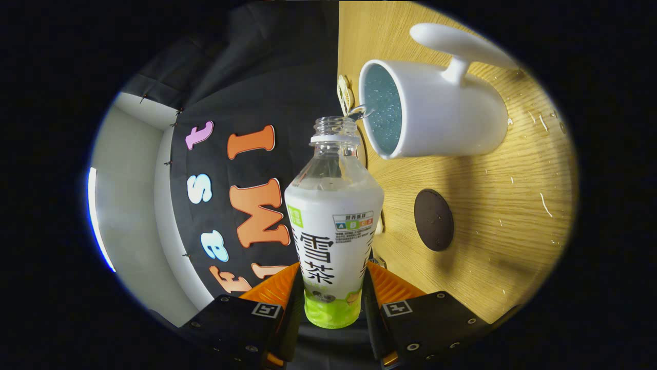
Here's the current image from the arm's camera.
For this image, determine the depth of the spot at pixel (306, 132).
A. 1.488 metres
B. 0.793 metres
B. 0.793 metres
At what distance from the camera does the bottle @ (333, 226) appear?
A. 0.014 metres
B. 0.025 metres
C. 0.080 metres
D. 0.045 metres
C. 0.080 metres
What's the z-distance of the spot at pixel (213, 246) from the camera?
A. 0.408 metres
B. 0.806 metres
B. 0.806 metres
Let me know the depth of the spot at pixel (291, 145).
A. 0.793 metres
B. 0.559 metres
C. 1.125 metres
A. 0.793 metres
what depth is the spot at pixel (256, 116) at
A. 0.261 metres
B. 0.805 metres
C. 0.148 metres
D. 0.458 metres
B. 0.805 metres
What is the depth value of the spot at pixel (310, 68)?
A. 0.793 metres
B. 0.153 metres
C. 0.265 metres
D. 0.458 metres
A. 0.793 metres
